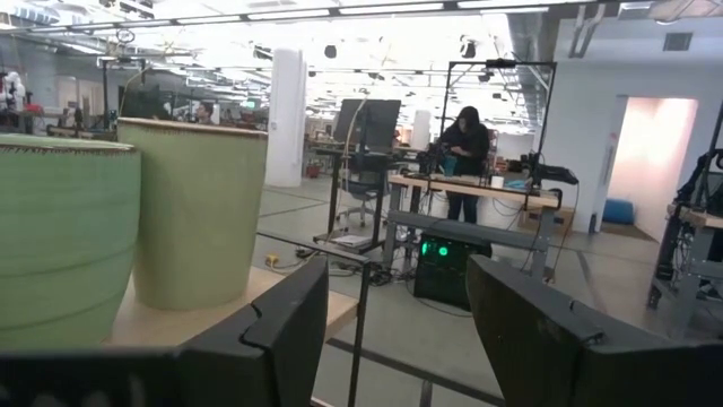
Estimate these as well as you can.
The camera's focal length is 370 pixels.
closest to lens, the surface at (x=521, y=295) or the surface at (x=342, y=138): the surface at (x=521, y=295)
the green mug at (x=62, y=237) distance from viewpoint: 0.5 feet
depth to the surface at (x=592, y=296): 9.3 feet
